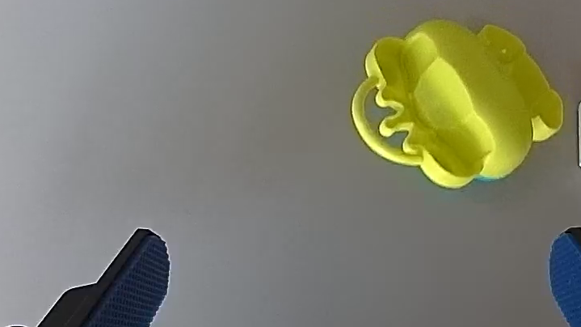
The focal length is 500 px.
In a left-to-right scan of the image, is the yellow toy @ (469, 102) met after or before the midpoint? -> after
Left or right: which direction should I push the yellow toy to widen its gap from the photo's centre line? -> right
